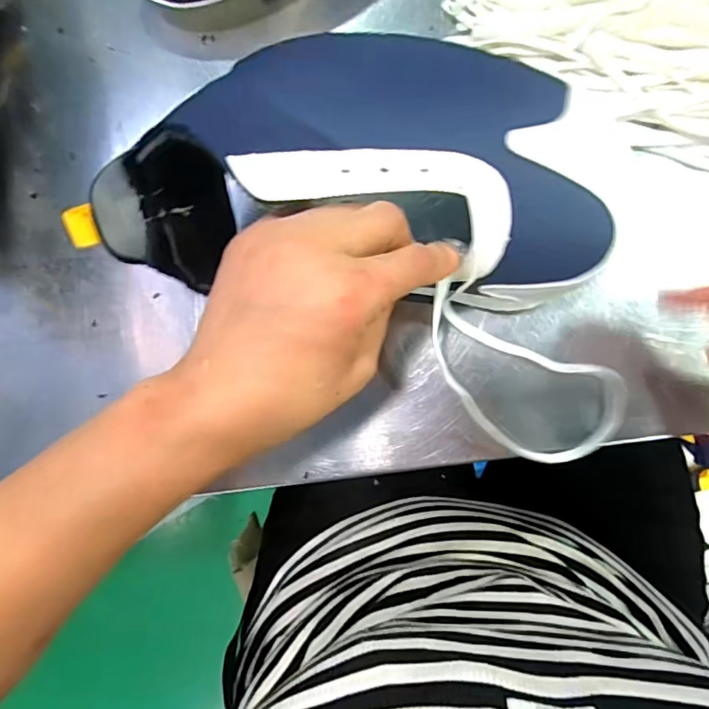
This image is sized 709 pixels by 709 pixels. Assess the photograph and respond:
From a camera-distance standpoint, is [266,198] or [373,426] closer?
[266,198]

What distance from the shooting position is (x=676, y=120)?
288 mm

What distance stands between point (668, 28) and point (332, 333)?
273 millimetres

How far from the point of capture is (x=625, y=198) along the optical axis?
1.010ft

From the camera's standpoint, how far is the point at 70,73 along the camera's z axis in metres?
0.349

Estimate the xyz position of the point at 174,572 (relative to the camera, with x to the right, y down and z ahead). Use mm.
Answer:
(-246, 298, 698)

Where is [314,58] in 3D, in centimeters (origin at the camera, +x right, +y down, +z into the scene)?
(-1.8, -13.5, 23.3)

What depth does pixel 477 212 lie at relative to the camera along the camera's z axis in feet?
0.725

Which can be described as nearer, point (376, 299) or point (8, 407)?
point (376, 299)

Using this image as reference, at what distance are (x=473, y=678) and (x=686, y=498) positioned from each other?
400 mm

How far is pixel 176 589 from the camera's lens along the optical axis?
69.5 centimetres

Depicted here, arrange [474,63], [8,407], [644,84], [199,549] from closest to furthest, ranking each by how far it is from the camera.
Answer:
[474,63], [644,84], [8,407], [199,549]

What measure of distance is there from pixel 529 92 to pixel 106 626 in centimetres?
73.6

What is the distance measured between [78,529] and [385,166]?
0.628 ft

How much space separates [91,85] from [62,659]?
629 millimetres

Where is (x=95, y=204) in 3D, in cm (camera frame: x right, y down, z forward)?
(-11.6, -6.7, 22.9)

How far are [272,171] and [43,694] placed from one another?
688 mm

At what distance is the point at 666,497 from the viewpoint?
18.47 inches

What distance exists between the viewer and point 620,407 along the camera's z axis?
294 millimetres

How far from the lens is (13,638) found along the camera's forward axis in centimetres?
19.9

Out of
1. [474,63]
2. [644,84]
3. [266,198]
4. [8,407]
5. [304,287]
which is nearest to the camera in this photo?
[304,287]

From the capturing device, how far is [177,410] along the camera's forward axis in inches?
7.88

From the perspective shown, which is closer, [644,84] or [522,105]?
[522,105]
